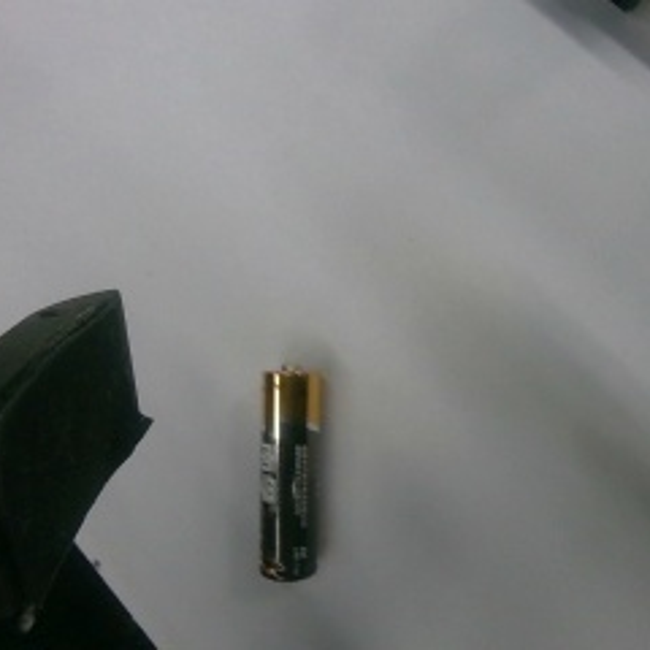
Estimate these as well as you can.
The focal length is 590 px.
distance from camera to the battery (mm):
139
the battery span across (mm):
13
the battery longest visible dimension (mm):
49
